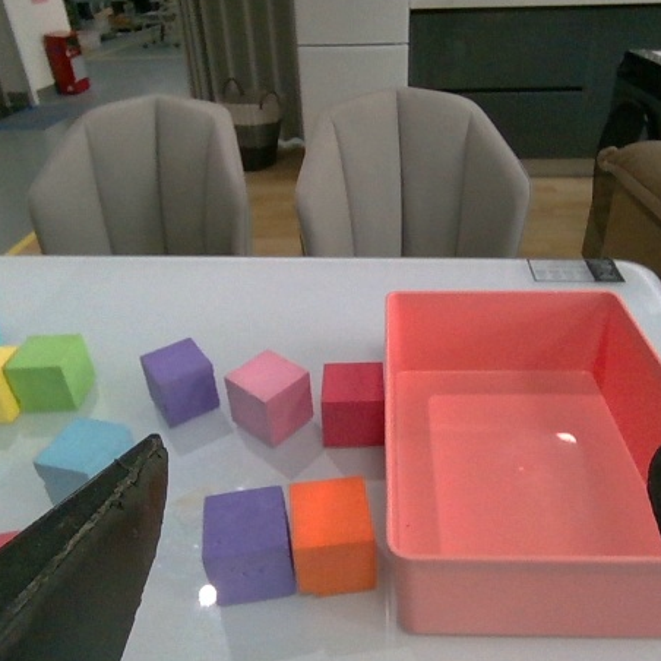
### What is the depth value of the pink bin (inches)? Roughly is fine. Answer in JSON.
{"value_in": 15}

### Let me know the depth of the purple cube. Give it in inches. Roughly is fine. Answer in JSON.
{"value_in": 16}

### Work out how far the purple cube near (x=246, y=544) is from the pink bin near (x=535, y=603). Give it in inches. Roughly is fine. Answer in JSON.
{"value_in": 8}

